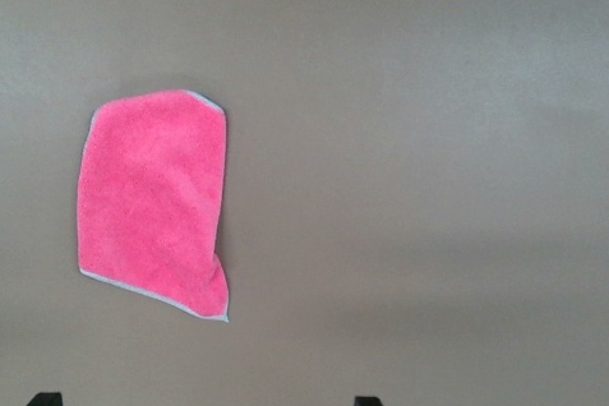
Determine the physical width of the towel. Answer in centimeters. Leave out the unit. 16.2
